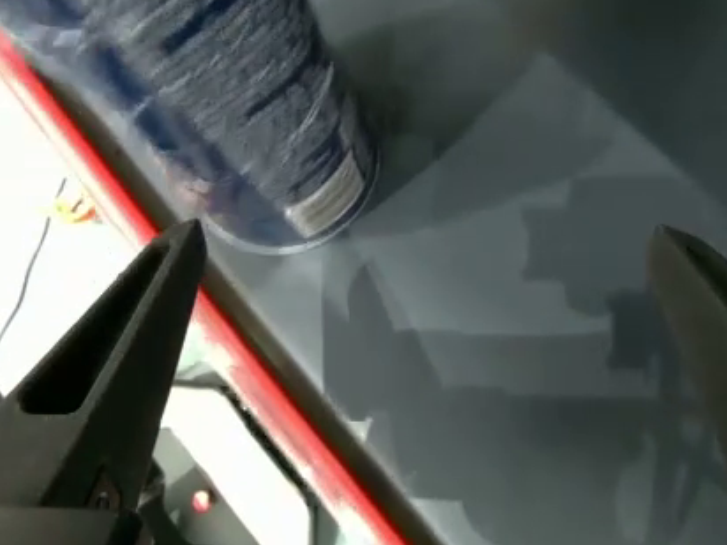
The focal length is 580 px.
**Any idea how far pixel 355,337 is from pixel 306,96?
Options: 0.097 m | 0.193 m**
0.097 m

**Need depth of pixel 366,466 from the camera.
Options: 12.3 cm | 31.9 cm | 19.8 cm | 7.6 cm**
19.8 cm

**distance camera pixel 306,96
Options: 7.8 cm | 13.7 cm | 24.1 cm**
13.7 cm

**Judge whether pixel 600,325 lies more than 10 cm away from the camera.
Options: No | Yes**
Yes

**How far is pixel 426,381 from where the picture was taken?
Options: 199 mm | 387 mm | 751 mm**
199 mm

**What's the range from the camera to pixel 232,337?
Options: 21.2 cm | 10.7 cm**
21.2 cm

